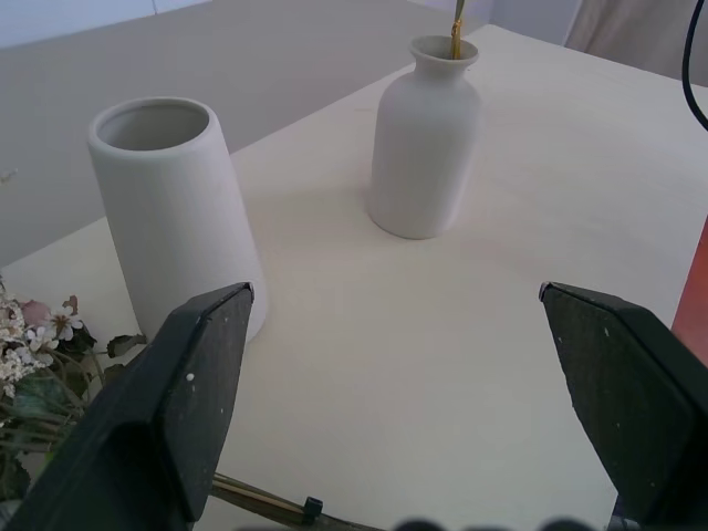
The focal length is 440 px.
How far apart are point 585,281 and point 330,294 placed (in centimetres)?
19.5

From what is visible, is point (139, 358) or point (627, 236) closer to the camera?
point (139, 358)

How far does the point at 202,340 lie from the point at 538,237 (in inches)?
13.52

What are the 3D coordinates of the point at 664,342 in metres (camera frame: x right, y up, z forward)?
(0.049, -0.012, 0.069)

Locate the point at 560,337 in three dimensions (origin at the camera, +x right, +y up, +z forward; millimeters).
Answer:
(45, -16, 94)

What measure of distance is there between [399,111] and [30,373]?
25.3 cm

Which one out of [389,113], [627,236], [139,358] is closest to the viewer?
[139,358]

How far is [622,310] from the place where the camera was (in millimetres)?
75

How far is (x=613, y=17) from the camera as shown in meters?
1.31

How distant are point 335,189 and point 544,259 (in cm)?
18.5

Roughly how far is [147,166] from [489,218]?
28.3 cm

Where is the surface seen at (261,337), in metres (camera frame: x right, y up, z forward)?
(-0.059, -0.046, 0.280)

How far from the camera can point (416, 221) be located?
1.111ft

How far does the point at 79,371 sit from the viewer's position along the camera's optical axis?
223mm

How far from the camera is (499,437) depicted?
0.799ft

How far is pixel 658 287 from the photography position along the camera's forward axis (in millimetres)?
332

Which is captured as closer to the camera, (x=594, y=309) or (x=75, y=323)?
(x=594, y=309)

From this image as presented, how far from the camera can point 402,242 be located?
0.35m

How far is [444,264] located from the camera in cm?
33.6

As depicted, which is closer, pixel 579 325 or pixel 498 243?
pixel 579 325

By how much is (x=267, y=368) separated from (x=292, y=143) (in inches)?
10.07

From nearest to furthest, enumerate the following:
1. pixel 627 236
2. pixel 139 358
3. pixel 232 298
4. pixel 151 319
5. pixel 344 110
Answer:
pixel 139 358
pixel 232 298
pixel 151 319
pixel 627 236
pixel 344 110

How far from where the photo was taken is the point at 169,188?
0.18 metres
